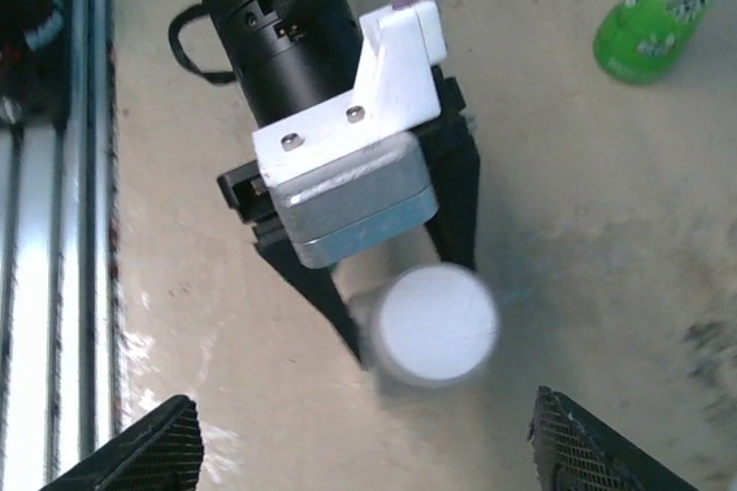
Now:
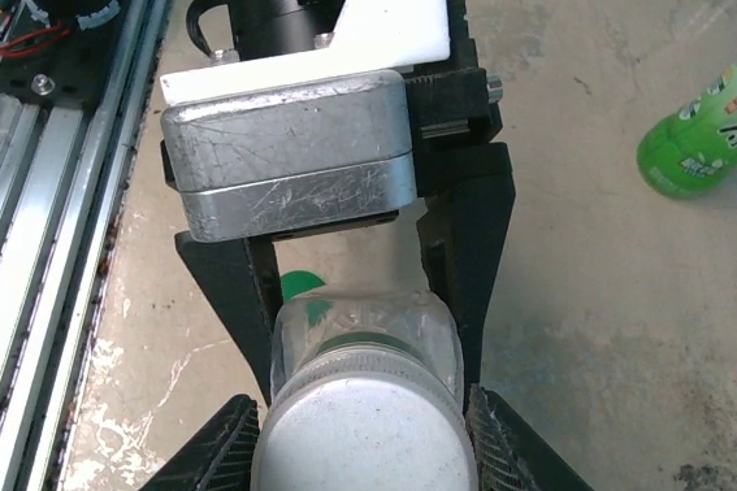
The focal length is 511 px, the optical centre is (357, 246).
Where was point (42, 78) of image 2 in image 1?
[8, 106]
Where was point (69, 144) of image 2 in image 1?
[50, 162]
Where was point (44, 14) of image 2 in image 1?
out of view
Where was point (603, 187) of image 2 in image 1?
[567, 89]
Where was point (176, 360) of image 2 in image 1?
[203, 337]
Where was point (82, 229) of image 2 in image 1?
[85, 239]
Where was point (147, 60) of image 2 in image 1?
[103, 65]
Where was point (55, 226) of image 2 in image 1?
[57, 241]
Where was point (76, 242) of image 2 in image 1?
[82, 253]
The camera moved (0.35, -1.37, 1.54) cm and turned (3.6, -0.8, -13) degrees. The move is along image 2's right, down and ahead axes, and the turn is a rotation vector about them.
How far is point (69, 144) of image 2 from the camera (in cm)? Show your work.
Same point in image 1: (50, 162)
Lens distortion: small
Without the rotation = (50, 162) rotated by (-3.6, 0.8, 13) degrees = (86, 130)
Shift in x = 86 - 69 = 17 px
Pixels from centre = 86 - 357 = -271 px
Depth = (focal length * move right - pixels from centre * move ahead) / shift = (511 * 0.35 - (-271) * 1.54) / 17 = (178.85 - (-417.34)) / 17 = 596.19 / 17 = 35.1 cm
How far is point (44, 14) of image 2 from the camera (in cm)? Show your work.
Same point in image 1: out of view, so can't triangulate
Depth by eye ~ 37.6 cm
